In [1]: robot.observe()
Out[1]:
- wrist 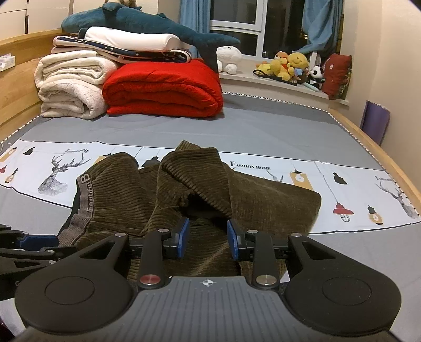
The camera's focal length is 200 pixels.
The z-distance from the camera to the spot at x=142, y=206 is 0.393 meters.
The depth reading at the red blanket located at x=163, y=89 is 0.783 meters.
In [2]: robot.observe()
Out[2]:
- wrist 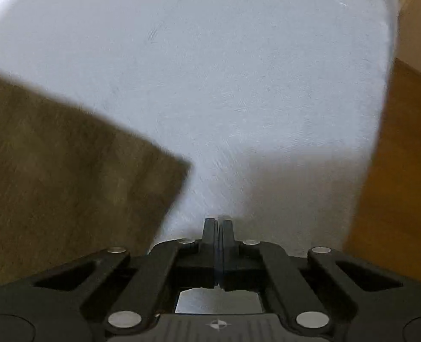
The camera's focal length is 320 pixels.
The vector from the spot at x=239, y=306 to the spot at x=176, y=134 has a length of 0.108 meters.
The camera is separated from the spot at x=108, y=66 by 0.221 meters.
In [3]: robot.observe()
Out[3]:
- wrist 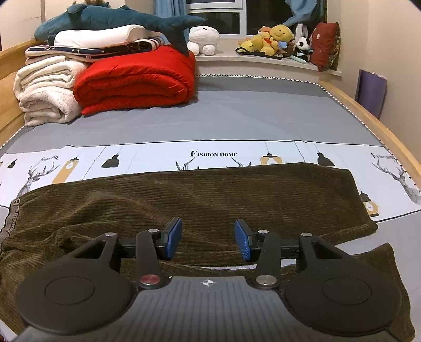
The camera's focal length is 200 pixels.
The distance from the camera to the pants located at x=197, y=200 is 0.382 meters.
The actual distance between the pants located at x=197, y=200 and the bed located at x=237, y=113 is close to 0.472 meters.
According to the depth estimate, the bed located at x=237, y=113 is 0.731 meters from the camera.
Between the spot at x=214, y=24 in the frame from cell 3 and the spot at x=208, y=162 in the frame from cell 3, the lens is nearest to the spot at x=208, y=162 in the frame from cell 3.
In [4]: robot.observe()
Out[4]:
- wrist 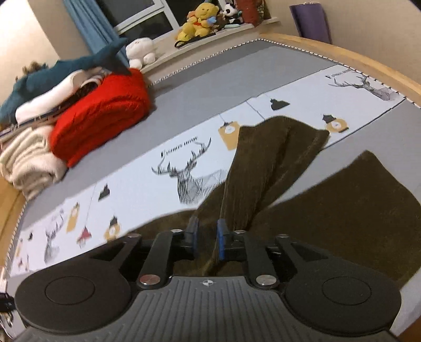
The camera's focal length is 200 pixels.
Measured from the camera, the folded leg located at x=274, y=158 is 0.371 meters away.
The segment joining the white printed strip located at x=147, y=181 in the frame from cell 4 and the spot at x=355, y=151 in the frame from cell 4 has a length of 0.515 meters.
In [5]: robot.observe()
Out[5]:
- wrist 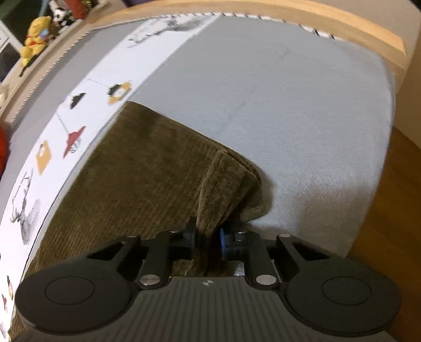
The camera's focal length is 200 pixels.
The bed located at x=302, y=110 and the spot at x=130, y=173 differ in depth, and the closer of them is the bed located at x=302, y=110.
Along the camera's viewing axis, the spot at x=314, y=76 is 0.205 meters out.
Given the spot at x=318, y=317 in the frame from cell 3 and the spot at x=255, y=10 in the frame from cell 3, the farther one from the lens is the spot at x=255, y=10 in the frame from cell 3.
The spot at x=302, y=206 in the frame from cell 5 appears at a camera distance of 0.158 meters.
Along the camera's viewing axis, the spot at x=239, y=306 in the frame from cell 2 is 0.152 meters out.
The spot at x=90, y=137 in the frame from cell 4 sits 0.846 meters from the camera.
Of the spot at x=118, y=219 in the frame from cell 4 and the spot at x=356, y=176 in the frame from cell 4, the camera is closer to the spot at x=356, y=176 in the frame from cell 4.
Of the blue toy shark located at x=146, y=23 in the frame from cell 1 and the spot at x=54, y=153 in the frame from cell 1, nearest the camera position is the spot at x=54, y=153 in the frame from cell 1.
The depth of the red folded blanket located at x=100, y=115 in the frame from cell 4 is 0.764 meters.
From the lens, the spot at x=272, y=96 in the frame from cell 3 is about 0.887 meters away.
